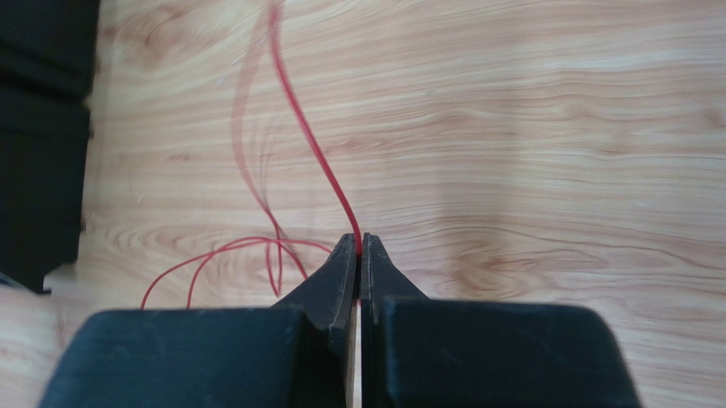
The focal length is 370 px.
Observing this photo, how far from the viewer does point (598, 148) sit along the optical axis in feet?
0.573

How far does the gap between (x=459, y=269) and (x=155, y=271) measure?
24.1 cm

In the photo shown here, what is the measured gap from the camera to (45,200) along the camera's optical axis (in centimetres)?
31.2

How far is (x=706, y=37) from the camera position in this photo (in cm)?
16.0

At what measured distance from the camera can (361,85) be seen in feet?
0.752

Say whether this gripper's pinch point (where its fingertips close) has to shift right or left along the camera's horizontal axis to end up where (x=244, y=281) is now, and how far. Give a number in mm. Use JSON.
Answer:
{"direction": "left", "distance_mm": 79}

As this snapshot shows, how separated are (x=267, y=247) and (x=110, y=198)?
181 mm

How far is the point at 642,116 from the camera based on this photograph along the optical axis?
0.168m

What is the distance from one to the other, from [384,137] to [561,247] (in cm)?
11.2

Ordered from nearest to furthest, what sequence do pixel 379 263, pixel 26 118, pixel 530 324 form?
pixel 530 324, pixel 379 263, pixel 26 118

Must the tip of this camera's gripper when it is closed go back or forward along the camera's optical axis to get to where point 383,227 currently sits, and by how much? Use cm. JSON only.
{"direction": "forward", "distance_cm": 6.8}

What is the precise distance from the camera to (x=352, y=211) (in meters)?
0.225

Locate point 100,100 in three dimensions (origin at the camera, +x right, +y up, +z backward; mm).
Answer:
(-244, 97, -342)

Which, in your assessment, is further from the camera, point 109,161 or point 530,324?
point 109,161

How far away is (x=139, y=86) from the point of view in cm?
31.9

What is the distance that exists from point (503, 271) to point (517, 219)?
0.091ft

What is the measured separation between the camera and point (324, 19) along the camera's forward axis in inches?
9.59

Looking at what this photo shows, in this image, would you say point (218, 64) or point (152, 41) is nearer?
point (218, 64)

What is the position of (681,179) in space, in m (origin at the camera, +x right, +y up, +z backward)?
(0.144, 0.010, -0.161)

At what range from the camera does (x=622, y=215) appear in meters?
0.169

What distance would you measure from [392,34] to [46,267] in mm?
346

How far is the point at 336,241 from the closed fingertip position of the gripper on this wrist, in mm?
81

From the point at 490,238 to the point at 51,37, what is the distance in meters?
0.388

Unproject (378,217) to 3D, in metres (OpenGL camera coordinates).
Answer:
(0.012, -0.009, -0.219)

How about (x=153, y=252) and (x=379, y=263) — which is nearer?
(x=379, y=263)

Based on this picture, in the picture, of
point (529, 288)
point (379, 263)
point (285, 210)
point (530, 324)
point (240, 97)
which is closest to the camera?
point (530, 324)

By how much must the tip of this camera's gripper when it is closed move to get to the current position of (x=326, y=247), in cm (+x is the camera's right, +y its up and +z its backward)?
(-1.9, -1.1, -8.2)
